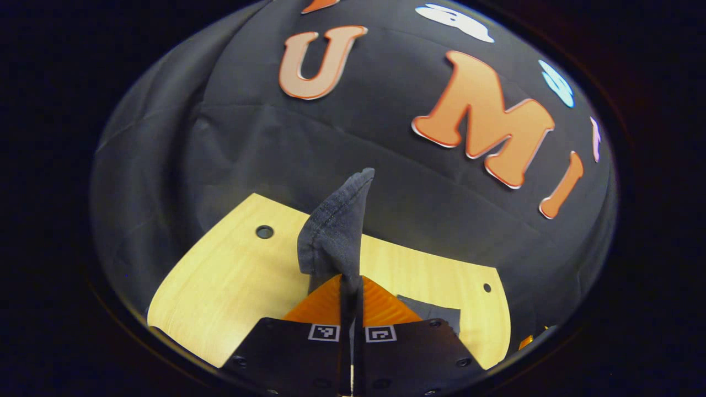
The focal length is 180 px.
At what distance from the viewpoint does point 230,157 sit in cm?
56.0

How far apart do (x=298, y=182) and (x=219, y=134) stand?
0.40m

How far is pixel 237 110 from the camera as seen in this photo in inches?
17.38

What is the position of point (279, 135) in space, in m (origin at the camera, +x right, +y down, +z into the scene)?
(-0.248, -0.257, 0.522)

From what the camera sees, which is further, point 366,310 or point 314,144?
point 314,144

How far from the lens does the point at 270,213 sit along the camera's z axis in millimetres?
615

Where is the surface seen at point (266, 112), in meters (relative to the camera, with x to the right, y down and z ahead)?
(-0.286, -0.341, 0.466)

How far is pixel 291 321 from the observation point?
0.228 ft

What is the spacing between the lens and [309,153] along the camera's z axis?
53.9 cm

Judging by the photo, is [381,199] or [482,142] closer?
[482,142]

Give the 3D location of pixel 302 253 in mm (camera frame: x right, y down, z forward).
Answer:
(-49, 56, 160)

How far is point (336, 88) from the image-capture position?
386mm

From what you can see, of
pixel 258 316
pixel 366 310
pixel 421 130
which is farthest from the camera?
pixel 421 130

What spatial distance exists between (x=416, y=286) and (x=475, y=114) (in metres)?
0.63

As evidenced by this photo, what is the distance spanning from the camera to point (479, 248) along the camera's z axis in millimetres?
549

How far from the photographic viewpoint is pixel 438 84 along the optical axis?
302mm

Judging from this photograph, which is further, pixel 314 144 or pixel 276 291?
pixel 314 144

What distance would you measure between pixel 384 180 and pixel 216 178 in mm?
670

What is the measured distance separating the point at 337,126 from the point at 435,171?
1.034 ft

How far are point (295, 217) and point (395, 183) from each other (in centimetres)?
39.1

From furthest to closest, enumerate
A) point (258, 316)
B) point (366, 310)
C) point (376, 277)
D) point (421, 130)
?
point (376, 277) → point (421, 130) → point (258, 316) → point (366, 310)

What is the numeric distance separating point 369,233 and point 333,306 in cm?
60.3

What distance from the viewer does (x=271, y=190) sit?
678 mm
